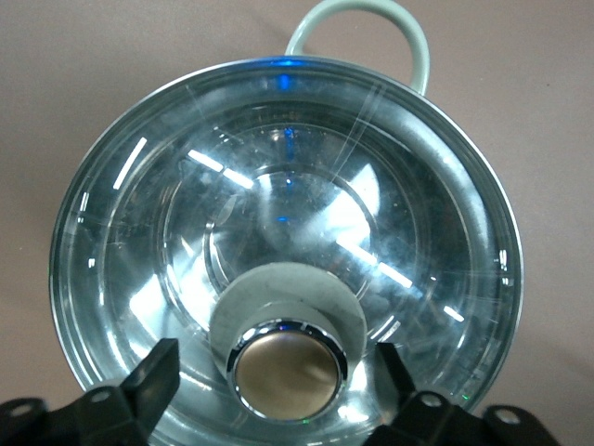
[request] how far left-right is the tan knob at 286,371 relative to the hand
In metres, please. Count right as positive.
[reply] 0.006
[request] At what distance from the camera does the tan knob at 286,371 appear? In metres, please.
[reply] 0.127
